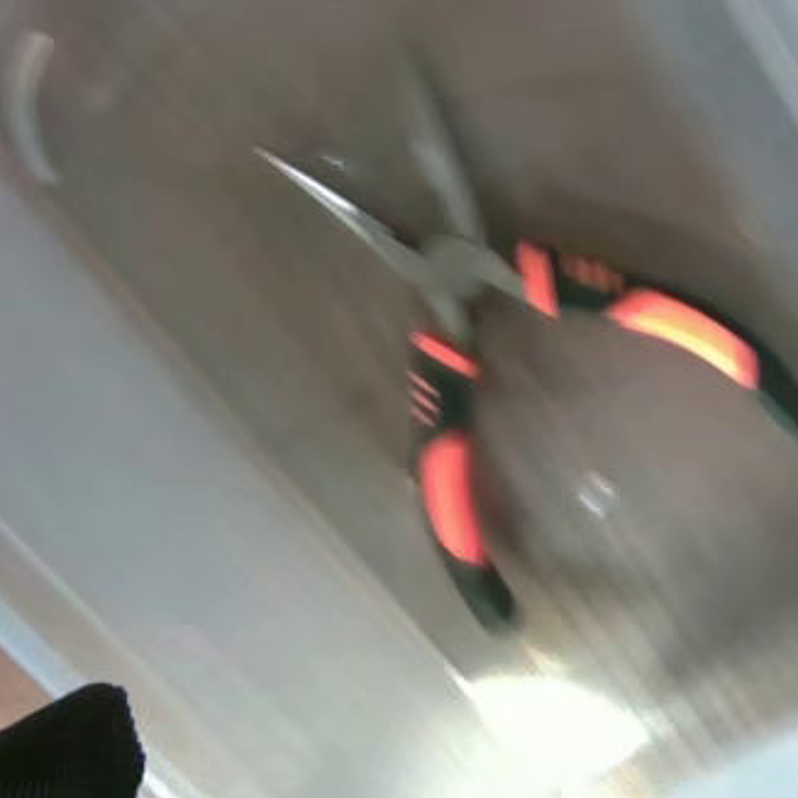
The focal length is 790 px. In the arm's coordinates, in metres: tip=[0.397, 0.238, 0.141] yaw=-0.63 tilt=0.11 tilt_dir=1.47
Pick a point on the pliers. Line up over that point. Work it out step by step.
Pliers: at (455, 269)
Going straight down, the gripper lands at: (546, 389)
Gap right in the image ≈ -0.024 m
Gap up in the image ≈ 0.037 m
Image right, in the arm's axes = (cos(yaw), sin(yaw)) = (cos(-0.63), sin(-0.63)) = (0.808, -0.589)
Image up, in the arm's axes = (-sin(yaw), cos(yaw)) = (0.589, 0.808)
Move = gap right · image right + gap up · image up = -0.024 · (0.808, -0.589) + 0.037 · (0.589, 0.808) = (0.002, 0.044) m
Goal = tip + move = (0.397, 0.238) + (0.002, 0.044) = (0.399, 0.282) m
Distance to move = √(0.002² + 0.044²) = 0.044 m
Lined up already (within 0.02 m)? 0.044 ≥ 0.02, so no
